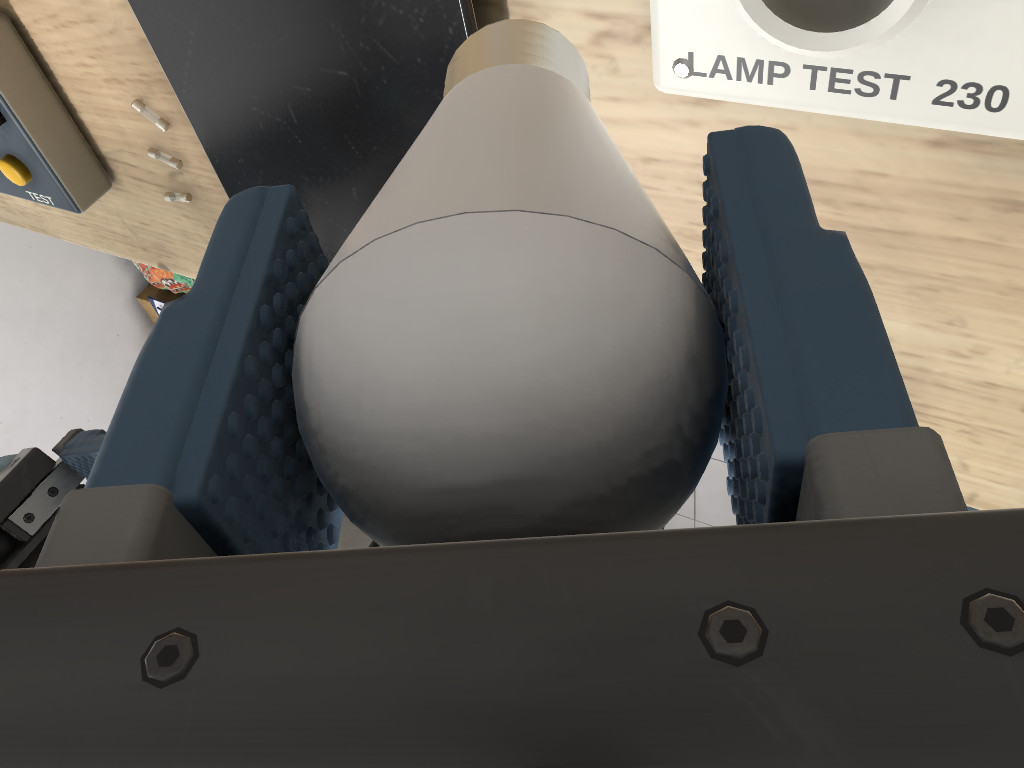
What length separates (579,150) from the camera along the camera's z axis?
0.11 meters

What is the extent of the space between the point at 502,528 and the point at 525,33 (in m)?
0.09

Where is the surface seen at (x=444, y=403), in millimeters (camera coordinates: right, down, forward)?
(-7, 2, 88)

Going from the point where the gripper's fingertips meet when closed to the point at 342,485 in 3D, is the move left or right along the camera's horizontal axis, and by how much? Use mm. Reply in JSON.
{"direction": "left", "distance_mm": 20}

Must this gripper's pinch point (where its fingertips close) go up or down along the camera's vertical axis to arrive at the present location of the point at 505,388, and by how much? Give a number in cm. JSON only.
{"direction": "down", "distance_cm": 1.9}

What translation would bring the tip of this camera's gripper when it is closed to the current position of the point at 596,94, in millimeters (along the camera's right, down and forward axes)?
(30, -84, 176)

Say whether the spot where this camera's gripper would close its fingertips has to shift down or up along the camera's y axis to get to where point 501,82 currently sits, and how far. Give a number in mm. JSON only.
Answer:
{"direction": "up", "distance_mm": 27}

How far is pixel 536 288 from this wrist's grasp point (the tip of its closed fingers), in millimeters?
43

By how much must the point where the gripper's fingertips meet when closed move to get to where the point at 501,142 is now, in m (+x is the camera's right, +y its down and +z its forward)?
(-0.002, -0.012, -0.021)

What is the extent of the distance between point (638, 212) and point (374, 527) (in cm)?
4.8

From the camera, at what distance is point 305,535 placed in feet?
0.37

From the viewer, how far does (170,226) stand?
0.53 meters

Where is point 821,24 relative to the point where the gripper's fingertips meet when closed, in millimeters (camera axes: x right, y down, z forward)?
(64, -56, 49)

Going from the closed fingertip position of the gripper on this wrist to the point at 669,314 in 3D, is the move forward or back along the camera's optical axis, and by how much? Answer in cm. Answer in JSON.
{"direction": "back", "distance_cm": 3.7}

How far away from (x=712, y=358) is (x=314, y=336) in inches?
1.79

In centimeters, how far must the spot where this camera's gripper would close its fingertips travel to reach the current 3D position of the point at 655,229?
3.2

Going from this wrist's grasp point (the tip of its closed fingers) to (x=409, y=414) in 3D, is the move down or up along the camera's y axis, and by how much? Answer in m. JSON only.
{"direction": "down", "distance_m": 0.022}

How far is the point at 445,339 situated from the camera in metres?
0.09

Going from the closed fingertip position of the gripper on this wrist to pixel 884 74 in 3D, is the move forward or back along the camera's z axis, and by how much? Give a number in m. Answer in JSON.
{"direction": "forward", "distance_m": 0.076}

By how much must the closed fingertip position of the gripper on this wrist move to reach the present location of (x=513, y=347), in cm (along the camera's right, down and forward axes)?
(0.0, 1.5, -4.4)
